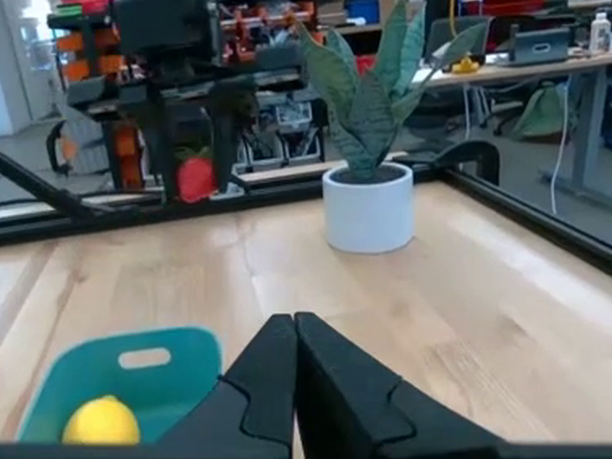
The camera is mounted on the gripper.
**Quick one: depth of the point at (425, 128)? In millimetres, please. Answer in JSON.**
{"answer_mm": 3404}

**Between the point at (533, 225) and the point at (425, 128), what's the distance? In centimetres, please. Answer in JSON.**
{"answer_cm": 293}

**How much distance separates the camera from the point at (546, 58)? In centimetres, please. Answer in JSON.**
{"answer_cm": 233}

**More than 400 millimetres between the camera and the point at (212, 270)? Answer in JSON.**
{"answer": true}

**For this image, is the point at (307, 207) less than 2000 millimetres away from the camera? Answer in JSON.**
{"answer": true}

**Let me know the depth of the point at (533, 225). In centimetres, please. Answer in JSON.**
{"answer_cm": 58}

